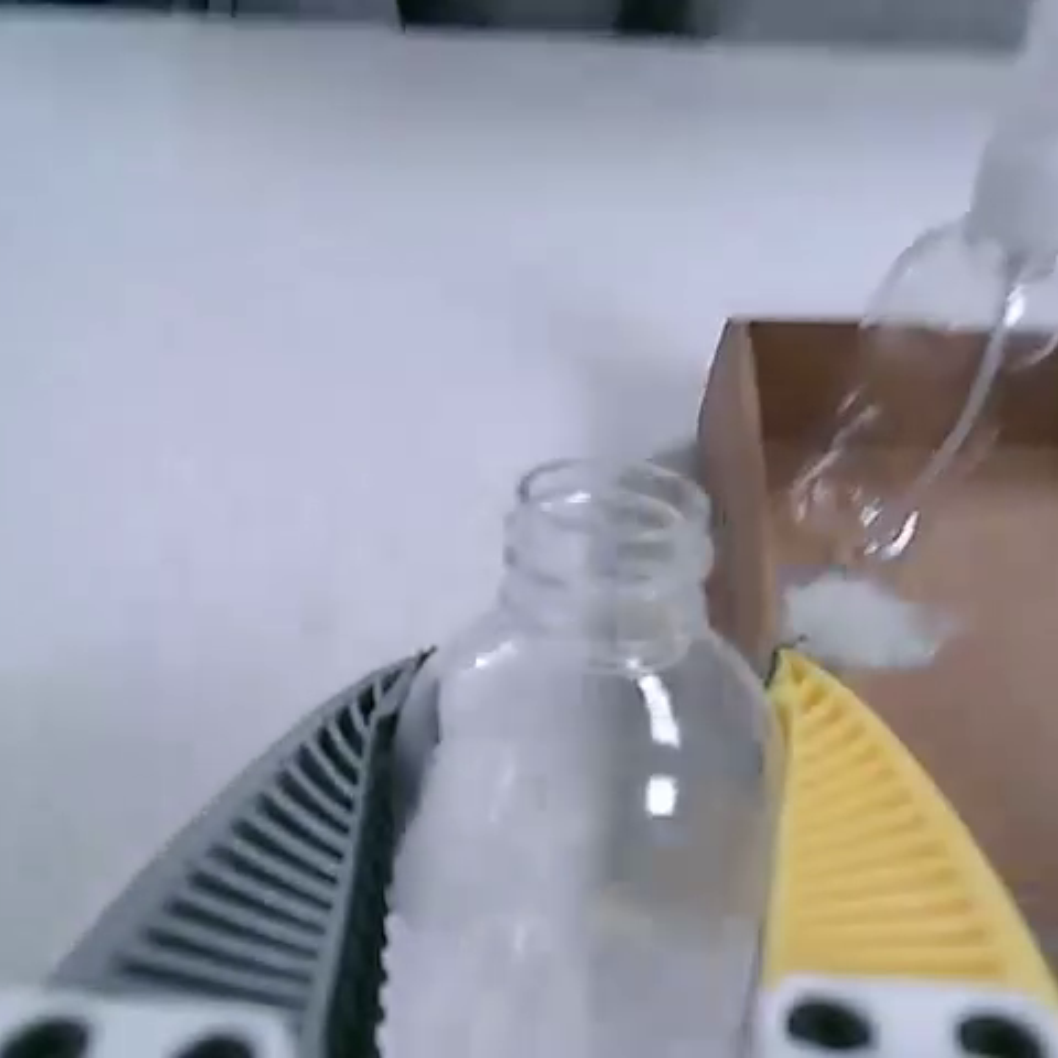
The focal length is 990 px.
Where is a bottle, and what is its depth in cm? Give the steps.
Pixel: (583, 858)
Edges: (428, 755), (778, 778)
Size in the image = √((778 − 428)² + (778 − 755)²) = 351 px
Actual size ≈ 3.8 cm
Distance from the camera = focal length × actual size / size in the image = 990 × 3.8 / 351 = 10.7 cm
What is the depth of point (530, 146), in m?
0.39
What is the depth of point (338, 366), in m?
0.33
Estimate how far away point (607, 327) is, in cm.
34.5
